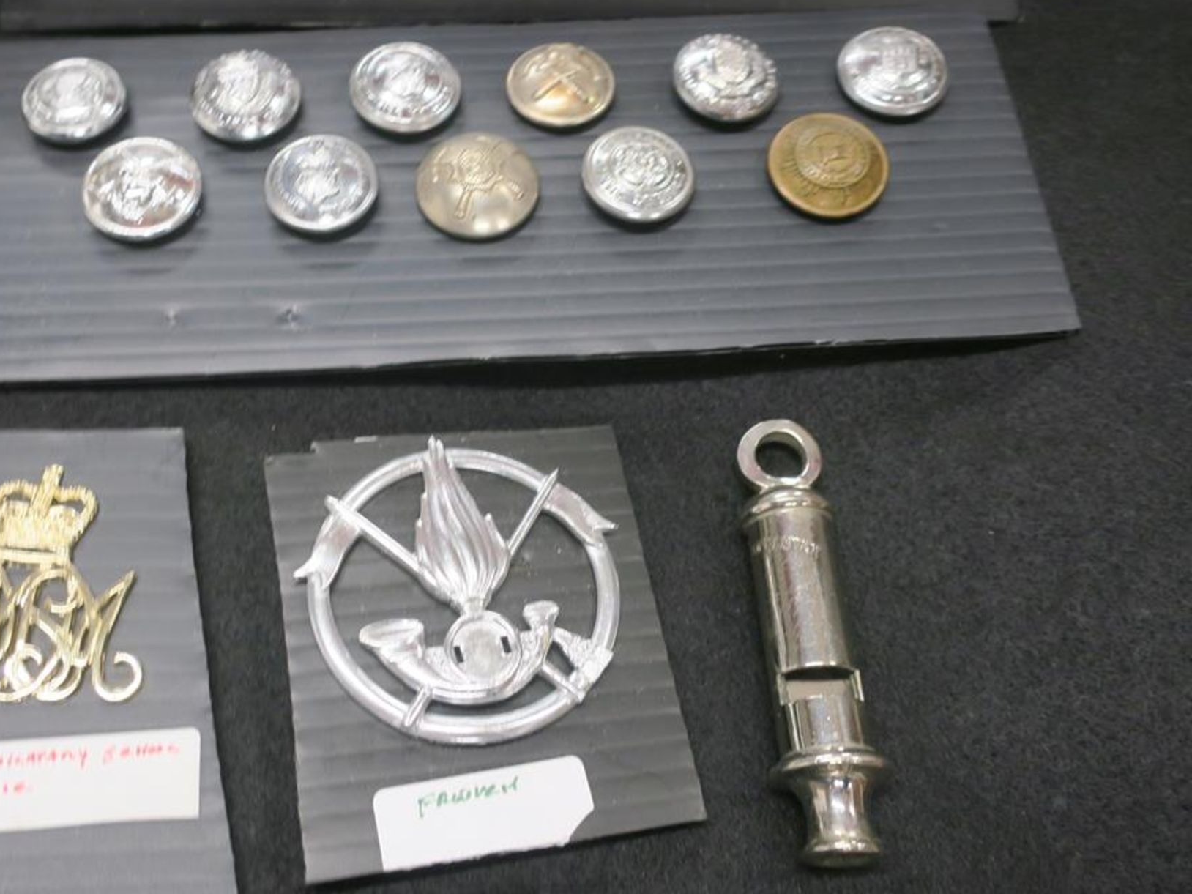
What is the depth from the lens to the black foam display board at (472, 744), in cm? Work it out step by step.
Edge pixels: (441, 435), (510, 853)
True size across the line of sight ≈ 8.0 cm
Size in pixels = sqrt((510 - 441)^2 + (853 - 435)^2) = 424 px
Focal length ≈ 1520 px
Distance from the camera = focal length * true size / size in pixels = 1520 * 8.0 / 424 = 28.7 cm
